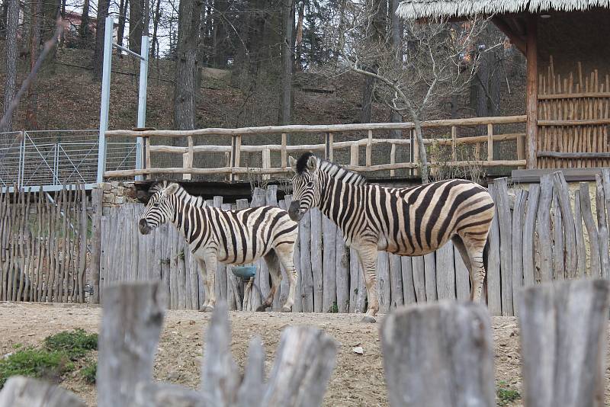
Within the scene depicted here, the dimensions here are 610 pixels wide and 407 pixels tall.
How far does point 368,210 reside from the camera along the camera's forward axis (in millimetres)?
9016

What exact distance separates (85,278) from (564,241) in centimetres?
790

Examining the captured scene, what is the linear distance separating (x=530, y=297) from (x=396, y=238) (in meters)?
7.01

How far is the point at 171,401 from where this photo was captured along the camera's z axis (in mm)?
2154

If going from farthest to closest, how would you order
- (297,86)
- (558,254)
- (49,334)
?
(297,86) > (558,254) > (49,334)

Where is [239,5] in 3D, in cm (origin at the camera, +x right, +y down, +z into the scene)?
(-290, -869, 3462)

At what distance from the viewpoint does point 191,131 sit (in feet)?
54.2

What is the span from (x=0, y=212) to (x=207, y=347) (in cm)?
1269

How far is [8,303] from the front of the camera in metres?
12.5

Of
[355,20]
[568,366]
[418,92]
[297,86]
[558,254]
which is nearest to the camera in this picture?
[568,366]

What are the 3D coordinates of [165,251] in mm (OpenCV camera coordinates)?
(-2207, 768, 12508)

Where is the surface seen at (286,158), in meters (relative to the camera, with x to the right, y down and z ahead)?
(-0.38, -0.93, 16.19)

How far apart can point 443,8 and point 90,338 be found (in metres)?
8.11

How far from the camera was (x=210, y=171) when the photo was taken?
51.7 feet

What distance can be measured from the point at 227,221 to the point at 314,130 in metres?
5.37

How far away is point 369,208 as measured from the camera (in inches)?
356

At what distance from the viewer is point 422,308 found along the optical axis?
199 centimetres

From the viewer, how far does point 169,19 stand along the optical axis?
107 feet

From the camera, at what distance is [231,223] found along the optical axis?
34.3ft

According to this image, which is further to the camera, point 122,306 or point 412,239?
point 412,239

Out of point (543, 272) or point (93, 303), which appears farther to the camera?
point (93, 303)

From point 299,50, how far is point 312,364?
39.1 meters

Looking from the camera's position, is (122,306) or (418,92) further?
(418,92)
